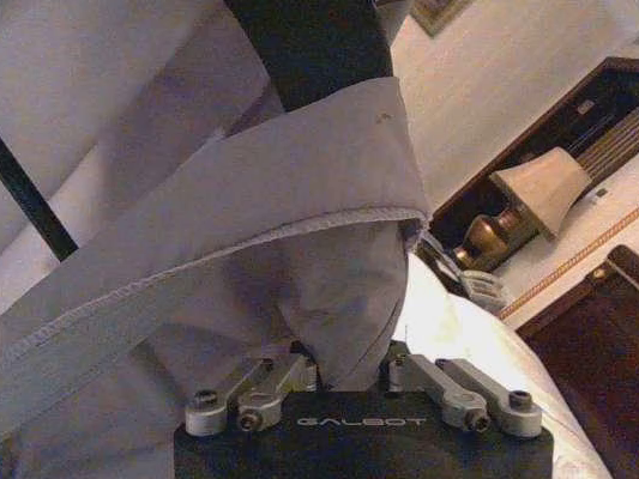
**Please report the distance between the lens and the surface at <429, 155>. Report lengths in centimeters.**
352 centimetres

**The surface at <628, 82> vs the surface at <464, 267>: is the first one farther from the camera? Return a boolean.**
True

**How far is the surface at <506, 162> from where the picture was taken, in centimeters?**
337 centimetres

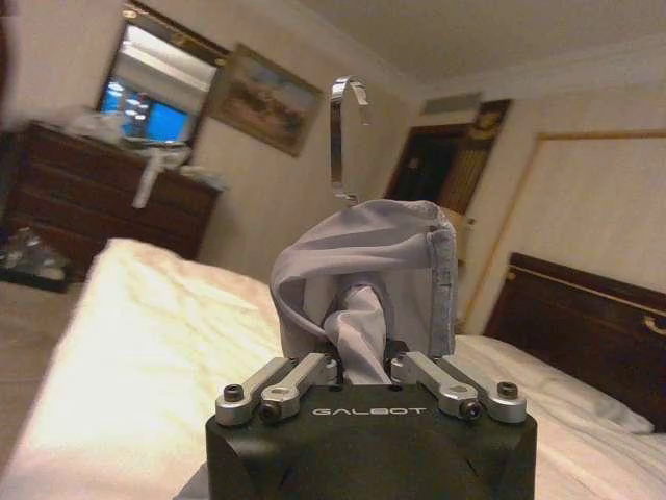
**Please report the distance between the lens and the surface at <543, 85>. Report lengths in centimeters.**
278 centimetres

**The surface at <524, 321> vs the surface at <296, 54>: is the first one farther from the camera? Return a boolean.**
False

**How far is the surface at <66, 283> from where the picture was taken, in centimeters?**
247 centimetres

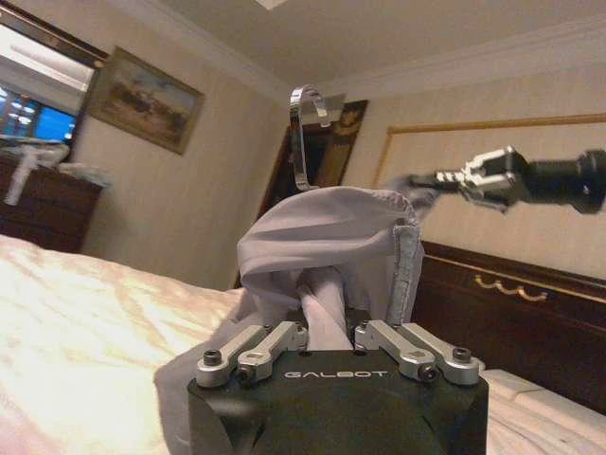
**Please report the distance between the lens and the surface at <87, 214>. Report lengths in centimeters.**
271 centimetres

**The surface at <39, 77> vs the surface at <592, 347>: is the first one farther from the camera? Return a boolean.**
True

**How far is the surface at <377, 83> from where the picture was taken, in centimeters?**
314 centimetres

